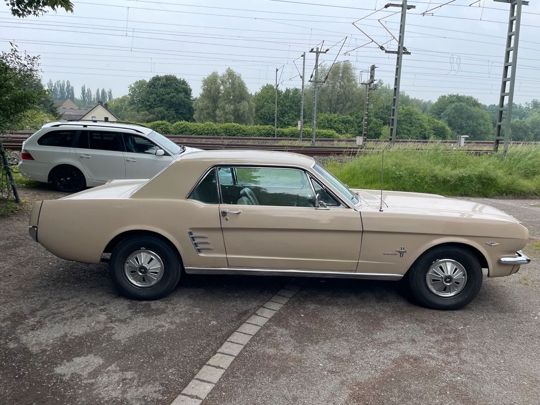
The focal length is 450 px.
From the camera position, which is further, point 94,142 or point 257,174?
point 94,142

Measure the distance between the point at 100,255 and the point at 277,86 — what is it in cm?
4106

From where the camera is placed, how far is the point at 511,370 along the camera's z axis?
3.55 metres

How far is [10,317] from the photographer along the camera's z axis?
4.22 meters

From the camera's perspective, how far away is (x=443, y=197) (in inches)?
226

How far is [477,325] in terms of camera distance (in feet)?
14.2

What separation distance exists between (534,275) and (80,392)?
18.0 feet

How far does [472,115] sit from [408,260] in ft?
183

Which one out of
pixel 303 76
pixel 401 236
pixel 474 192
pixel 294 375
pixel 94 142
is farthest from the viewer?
pixel 303 76

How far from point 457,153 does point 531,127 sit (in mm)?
12284

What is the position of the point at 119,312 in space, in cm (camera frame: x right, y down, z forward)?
(-147, 107, 439)

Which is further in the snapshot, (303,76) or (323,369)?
(303,76)

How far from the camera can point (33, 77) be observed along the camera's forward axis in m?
8.22

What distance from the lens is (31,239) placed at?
674 cm

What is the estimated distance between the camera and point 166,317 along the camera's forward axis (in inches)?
169

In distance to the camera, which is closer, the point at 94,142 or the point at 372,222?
the point at 372,222

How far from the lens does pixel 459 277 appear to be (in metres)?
4.51

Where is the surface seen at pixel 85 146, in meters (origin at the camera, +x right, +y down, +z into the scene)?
(-4.18, -1.26, 10.20)

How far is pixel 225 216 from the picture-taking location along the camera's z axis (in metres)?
4.48

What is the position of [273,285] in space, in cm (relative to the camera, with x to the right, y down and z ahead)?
(4, 96, 520)

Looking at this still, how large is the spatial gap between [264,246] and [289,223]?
35 cm

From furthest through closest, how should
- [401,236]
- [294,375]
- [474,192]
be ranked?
[474,192]
[401,236]
[294,375]

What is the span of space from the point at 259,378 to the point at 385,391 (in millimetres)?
913
